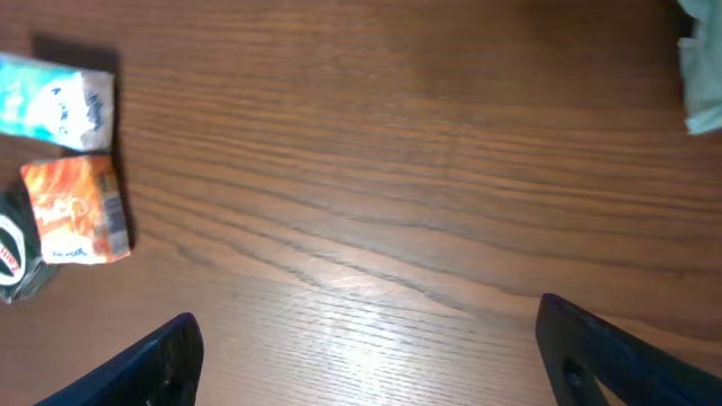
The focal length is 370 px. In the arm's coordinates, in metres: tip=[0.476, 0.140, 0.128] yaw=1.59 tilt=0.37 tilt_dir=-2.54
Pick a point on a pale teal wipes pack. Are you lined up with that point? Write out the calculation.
Pale teal wipes pack: at (56, 96)
Going straight down, the gripper lands at: (403, 231)
Gap right in the image ≈ -0.212 m
Gap up in the image ≈ 0.081 m
Image right, in the arm's axes = (cos(yaw), sin(yaw)) = (cos(1.59), sin(1.59)) = (-0.019, 1.000)
Image up, in the arm's axes = (-sin(yaw), cos(yaw)) = (-1.000, -0.019)
Move = gap right × image right + gap up × image up = -0.212 × (-0.019, 1.000) + 0.081 × (-1.000, -0.019) = (-0.077, -0.214) m
New position = tip + move = (0.476, 0.140) + (-0.077, -0.214) = (0.399, -0.074) m
Distance to move = √((-0.077)² + (-0.214)²) = 0.227 m
Lined up (within 0.02 m)? 0.227 ≥ 0.02, so no
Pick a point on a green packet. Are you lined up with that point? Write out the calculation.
Green packet: at (26, 272)
Going straight down, the gripper lands at: (403, 231)
Gap right in the image ≈ -0.271 m
Gap up in the image ≈ -0.040 m
Image right, in the arm's axes = (cos(yaw), sin(yaw)) = (cos(1.59), sin(1.59)) = (-0.019, 1.000)
Image up, in the arm's axes = (-sin(yaw), cos(yaw)) = (-1.000, -0.019)
Move = gap right × image right + gap up × image up = -0.271 × (-0.019, 1.000) + (-0.040) × (-1.000, -0.019) = (0.045, -0.270) m
New position = tip + move = (0.476, 0.140) + (0.045, -0.270) = (0.521, -0.130) m
Distance to move = √(0.045² + (-0.270)²) = 0.274 m
Lined up (within 0.02 m)? 0.274 ≥ 0.02, so no
